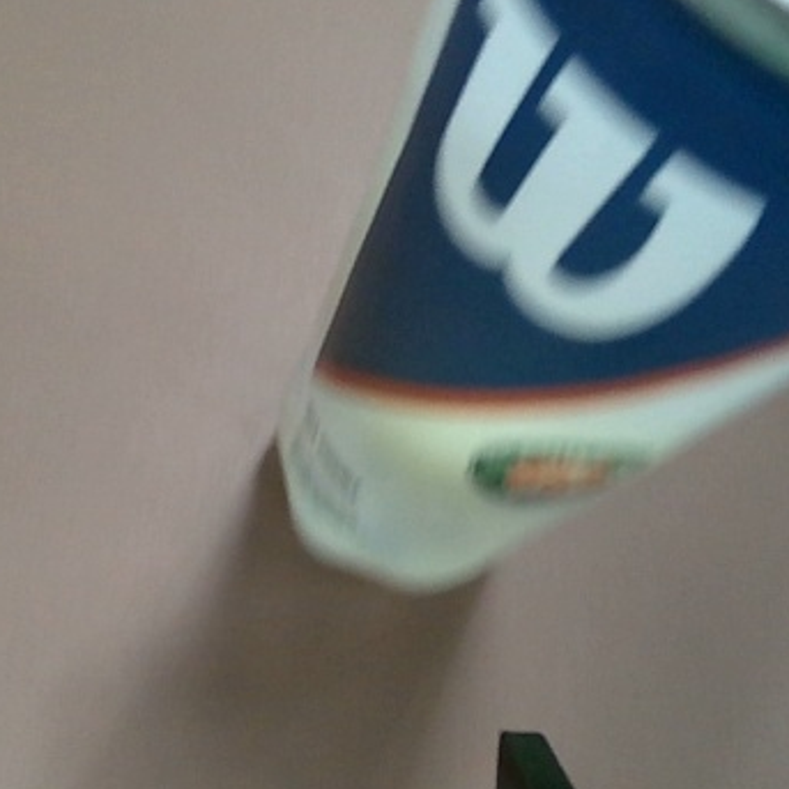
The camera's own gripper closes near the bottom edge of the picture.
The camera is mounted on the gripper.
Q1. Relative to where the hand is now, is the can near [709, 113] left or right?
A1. I'm going with right.

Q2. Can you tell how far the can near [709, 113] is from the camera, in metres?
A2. Close to 0.082 m.

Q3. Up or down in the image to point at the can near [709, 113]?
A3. Up in the wrist-cam view.

